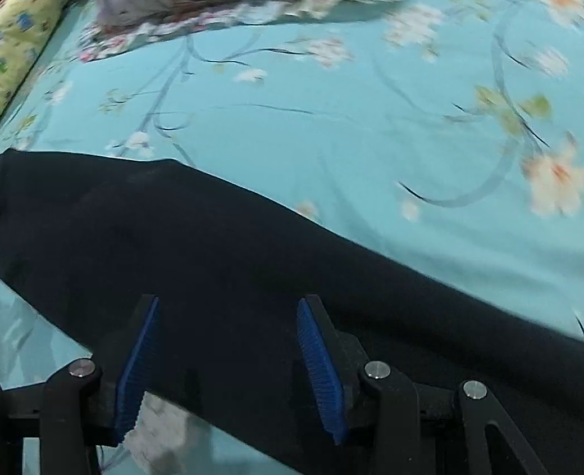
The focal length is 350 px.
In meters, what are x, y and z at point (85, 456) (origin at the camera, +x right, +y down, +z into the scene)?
(-0.036, 0.042, 0.047)

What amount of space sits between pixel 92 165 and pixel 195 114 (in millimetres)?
105

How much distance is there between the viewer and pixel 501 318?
16.0 cm

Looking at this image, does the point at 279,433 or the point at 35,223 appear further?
the point at 35,223

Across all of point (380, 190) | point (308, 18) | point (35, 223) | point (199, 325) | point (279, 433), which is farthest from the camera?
point (308, 18)

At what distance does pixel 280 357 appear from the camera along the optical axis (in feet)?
0.607

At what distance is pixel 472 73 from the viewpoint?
0.235 metres

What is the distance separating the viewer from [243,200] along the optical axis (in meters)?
0.221

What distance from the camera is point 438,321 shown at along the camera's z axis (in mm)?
165

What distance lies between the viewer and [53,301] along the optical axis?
0.232 metres

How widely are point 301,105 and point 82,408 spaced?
263 mm

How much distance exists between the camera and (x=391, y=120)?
9.61 inches

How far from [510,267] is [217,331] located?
0.179m

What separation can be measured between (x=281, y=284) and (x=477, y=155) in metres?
0.158

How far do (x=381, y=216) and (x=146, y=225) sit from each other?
0.159 metres

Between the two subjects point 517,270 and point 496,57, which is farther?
point 496,57

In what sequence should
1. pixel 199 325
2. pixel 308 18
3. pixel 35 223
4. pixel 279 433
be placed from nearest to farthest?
pixel 279 433 → pixel 199 325 → pixel 35 223 → pixel 308 18

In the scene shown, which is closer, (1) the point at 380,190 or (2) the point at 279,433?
(2) the point at 279,433

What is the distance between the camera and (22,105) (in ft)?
1.320

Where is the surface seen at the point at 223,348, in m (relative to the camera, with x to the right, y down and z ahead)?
(-0.038, 0.065, 0.193)

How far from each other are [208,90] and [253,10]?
0.120m

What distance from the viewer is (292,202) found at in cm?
23.9

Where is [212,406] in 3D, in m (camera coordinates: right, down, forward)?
(-0.043, 0.101, 0.185)
